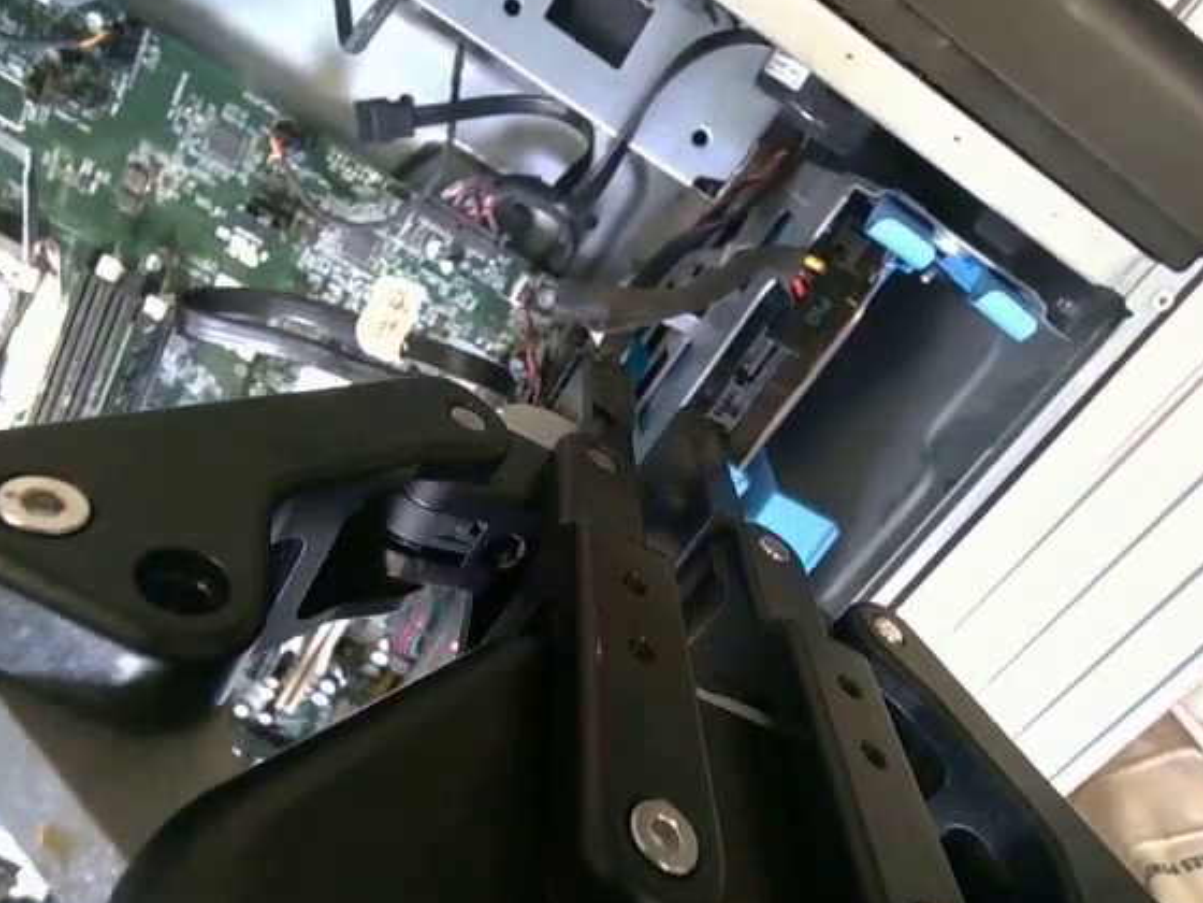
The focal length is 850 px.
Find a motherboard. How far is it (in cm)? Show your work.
Position in the image: (117, 147)
Endpoints: (107, 360), (269, 104)
Size in the image = √((269 − 107)² + (360 − 104)²) = 303 px
Actual size ≈ 11.7 cm
Depth = focal length × actual size / size in the image = 850 × 11.7 / 303 = 32.8 cm
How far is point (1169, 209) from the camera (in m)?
0.177
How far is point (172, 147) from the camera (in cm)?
31.3
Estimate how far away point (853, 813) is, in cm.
7.3
